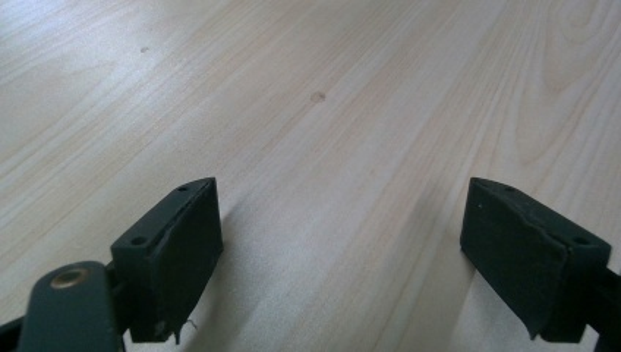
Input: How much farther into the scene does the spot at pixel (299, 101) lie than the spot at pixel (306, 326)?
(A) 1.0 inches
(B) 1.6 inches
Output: B
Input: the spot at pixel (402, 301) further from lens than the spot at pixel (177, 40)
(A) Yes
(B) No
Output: B
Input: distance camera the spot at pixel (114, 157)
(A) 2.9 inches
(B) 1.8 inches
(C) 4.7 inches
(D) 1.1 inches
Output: C
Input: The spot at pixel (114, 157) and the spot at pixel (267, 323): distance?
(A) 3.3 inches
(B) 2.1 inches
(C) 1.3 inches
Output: A
